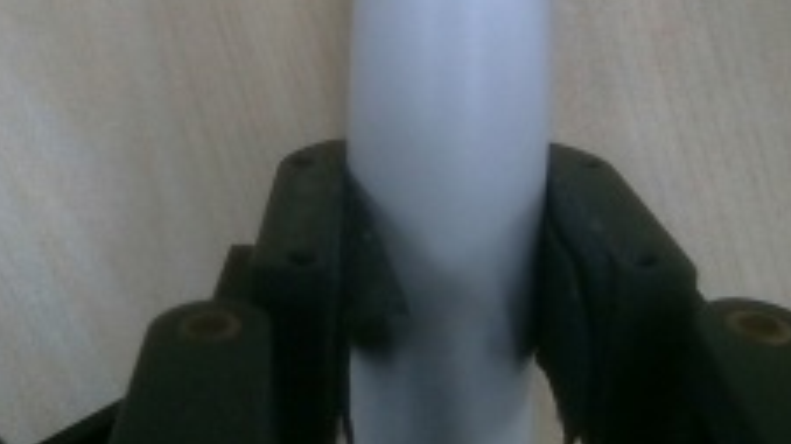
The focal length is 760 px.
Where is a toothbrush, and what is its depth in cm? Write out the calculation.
Pixel: (449, 134)
Edges: (348, 149), (547, 151)
Apparent span = √((547 - 348)² + (151 - 149)²) = 199 px
Physical span ≈ 2.3 cm
Depth = focal length × physical span / apparent span = 760 × 2.3 / 199 = 8.8 cm
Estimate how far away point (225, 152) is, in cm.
11.5
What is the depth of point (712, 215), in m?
0.120
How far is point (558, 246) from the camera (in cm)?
8.4
